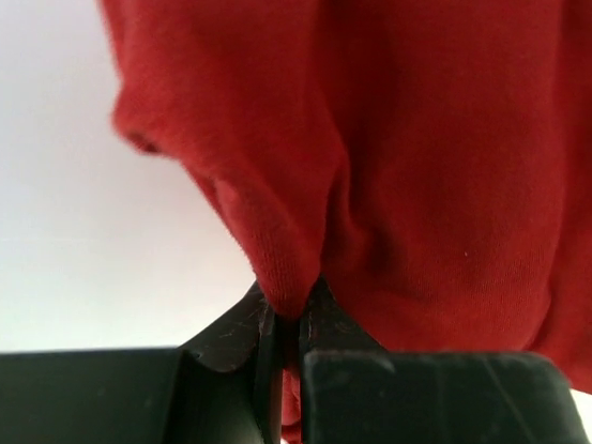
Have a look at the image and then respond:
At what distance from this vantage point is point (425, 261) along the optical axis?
15.0 centimetres

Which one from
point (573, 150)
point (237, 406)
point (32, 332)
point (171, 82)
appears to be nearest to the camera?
point (237, 406)

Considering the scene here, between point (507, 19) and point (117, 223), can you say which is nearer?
point (507, 19)

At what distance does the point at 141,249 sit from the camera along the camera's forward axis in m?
0.234

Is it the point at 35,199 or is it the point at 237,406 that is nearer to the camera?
the point at 237,406

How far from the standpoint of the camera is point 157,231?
0.779 feet

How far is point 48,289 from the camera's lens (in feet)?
0.681

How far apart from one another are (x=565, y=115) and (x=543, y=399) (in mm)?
150

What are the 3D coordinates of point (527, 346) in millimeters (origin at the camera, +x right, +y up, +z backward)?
(100, -53, -174)

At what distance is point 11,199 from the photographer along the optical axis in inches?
7.28

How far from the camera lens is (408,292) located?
155 millimetres

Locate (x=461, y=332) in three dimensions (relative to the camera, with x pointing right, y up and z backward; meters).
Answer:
(0.064, -0.043, -0.158)

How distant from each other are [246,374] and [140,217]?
0.616ft

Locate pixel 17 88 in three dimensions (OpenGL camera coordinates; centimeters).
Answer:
(-11.3, 5.4, -17.4)

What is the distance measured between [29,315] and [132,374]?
0.687 ft

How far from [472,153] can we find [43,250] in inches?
7.57

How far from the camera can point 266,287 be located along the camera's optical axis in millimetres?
108

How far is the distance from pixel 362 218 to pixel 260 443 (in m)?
0.091

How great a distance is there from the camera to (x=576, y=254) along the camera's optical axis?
16.5 centimetres

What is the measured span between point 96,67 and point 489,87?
16.4 centimetres

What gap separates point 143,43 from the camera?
10.3 cm

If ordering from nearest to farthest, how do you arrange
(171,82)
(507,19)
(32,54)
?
(171,82) → (507,19) → (32,54)

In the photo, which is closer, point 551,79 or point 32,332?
point 551,79
